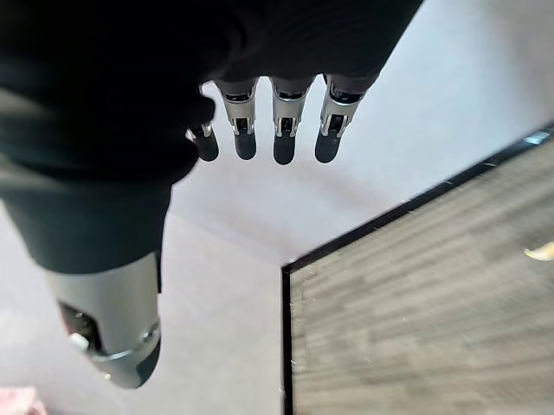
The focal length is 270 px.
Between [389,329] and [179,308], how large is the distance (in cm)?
58.8

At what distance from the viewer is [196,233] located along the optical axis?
0.946m

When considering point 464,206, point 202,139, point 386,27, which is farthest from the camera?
point 464,206

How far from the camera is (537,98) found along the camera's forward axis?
23.30 inches

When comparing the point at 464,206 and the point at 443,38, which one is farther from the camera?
the point at 464,206

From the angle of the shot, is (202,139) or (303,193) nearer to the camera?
(202,139)

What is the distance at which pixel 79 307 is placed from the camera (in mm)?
67

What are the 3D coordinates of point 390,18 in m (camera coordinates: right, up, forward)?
(0.035, 0.056, 0.075)

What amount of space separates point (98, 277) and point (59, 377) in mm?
688

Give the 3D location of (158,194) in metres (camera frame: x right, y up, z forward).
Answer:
(-0.025, 0.006, 0.064)

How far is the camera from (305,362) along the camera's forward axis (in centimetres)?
90.8

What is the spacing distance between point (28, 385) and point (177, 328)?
316mm

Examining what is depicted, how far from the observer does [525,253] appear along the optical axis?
0.604 metres

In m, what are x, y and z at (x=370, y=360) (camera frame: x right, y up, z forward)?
(0.294, -0.387, 0.755)

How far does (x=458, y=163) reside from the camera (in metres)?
0.725

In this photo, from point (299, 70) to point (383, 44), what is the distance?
26 mm

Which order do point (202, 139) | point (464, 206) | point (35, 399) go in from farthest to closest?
1. point (464, 206)
2. point (35, 399)
3. point (202, 139)

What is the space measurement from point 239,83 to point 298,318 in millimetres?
996

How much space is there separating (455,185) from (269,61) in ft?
2.875

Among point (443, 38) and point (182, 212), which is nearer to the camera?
point (443, 38)

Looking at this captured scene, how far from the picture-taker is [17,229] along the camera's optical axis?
6.0 cm

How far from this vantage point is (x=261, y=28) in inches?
2.75

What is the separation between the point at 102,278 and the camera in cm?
6.3
